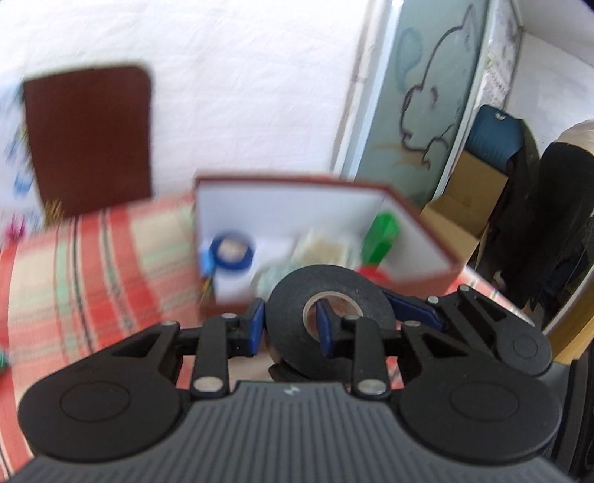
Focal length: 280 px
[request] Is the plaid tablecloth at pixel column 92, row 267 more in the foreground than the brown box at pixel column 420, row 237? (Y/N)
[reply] Y
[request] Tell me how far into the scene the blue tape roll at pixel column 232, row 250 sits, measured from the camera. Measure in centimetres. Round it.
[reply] about 34 centimetres
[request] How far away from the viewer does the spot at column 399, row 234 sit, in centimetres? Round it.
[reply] about 38 centimetres
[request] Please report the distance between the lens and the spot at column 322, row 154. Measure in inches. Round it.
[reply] about 28 inches
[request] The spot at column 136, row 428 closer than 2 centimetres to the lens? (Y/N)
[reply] N
